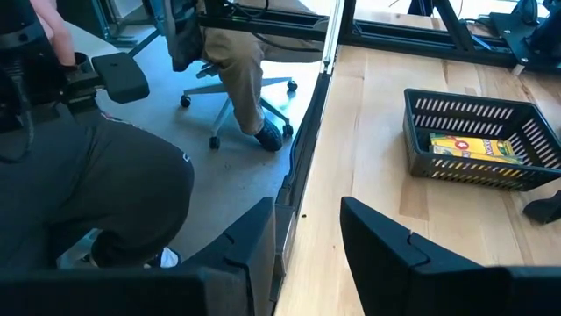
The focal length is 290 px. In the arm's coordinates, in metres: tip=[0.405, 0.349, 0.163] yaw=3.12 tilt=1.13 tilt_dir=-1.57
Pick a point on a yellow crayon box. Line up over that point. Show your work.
Yellow crayon box: pixel (492, 147)
Spot straight below the gripper: below the picture
Offset right in the picture ≈ 0.228 m
Offset up in the picture ≈ 0.181 m
Picture right, in the arm's axes = (cos(yaw), sin(yaw)) = (cos(3.12), sin(3.12)) = (-1.000, 0.022)
Picture up, in the arm's axes = (-sin(yaw), cos(yaw)) = (-0.022, -1.000)
Move = offset right * picture right + offset up * picture up = 0.228 * (-1.000, 0.022) + 0.181 * (-0.022, -1.000) = (-0.232, -0.176) m
New position = tip + move = (0.405, 0.349) + (-0.232, -0.176) = (0.173, 0.173) m
Distance to move = sqrt((-0.232)^2 + (-0.176)^2) = 0.291 m
Lined up to begin with (within 0.02 m)? 0.291 >= 0.02, so no
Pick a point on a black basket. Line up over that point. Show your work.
Black basket: pixel (444, 113)
Spot straight below the gripper: below the picture
Offset right in the picture ≈ 0.186 m
Offset up in the picture ≈ 0.231 m
Picture right, in the arm's axes = (cos(yaw), sin(yaw)) = (cos(3.12), sin(3.12)) = (-1.000, 0.022)
Picture up, in the arm's axes = (-sin(yaw), cos(yaw)) = (-0.022, -1.000)
Move = offset right * picture right + offset up * picture up = 0.186 * (-1.000, 0.022) + 0.231 * (-0.022, -1.000) = (-0.191, -0.227) m
New position = tip + move = (0.405, 0.349) + (-0.191, -0.227) = (0.214, 0.122) m
Distance to move = sqrt((-0.191)^2 + (-0.227)^2) = 0.297 m
Lined up to begin with (within 0.02 m)? 0.297 >= 0.02, so no
